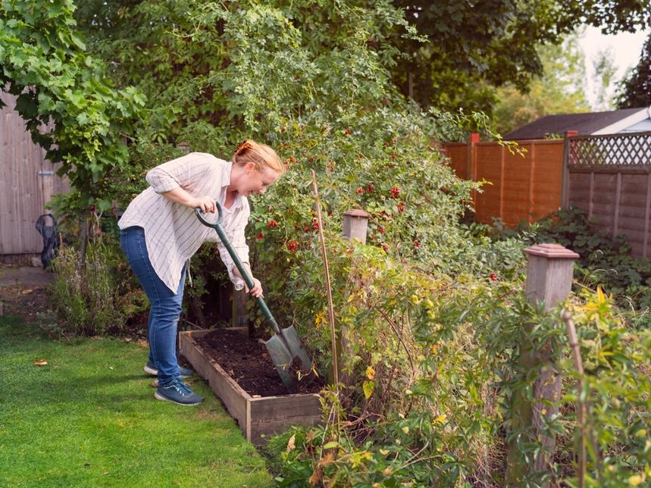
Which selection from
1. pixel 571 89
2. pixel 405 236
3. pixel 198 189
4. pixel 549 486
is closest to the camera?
pixel 549 486

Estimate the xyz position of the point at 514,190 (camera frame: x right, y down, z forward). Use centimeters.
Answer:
(272, -77, 1028)

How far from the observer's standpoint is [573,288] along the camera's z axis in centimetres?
516

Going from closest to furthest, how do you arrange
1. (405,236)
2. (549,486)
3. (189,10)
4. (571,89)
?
(549,486) < (405,236) < (189,10) < (571,89)

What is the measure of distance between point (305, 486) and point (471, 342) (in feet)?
2.86

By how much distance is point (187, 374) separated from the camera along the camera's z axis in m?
4.50

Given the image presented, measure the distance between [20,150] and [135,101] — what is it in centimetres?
432

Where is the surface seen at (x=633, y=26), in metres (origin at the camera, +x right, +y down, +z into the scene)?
(5.21, -3.68, 12.10)

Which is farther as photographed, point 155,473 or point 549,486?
point 155,473

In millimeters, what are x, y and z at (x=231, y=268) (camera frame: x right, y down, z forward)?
(-537, 141, 4029)

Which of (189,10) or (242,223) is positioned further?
(189,10)

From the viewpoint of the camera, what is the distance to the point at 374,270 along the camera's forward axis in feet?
9.88

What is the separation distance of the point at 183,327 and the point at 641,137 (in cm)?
561

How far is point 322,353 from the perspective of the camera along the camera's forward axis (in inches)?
150

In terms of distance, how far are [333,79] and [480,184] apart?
1.41m

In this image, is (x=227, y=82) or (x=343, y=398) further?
(x=227, y=82)

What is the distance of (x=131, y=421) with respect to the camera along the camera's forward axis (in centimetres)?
373

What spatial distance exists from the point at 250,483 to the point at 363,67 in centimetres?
362

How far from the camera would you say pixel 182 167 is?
3.69 meters

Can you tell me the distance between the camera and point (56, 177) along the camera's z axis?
8814 millimetres

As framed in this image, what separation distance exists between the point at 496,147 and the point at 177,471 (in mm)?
8725

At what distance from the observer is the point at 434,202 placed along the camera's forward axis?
5.29 meters

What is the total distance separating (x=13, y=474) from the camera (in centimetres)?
303
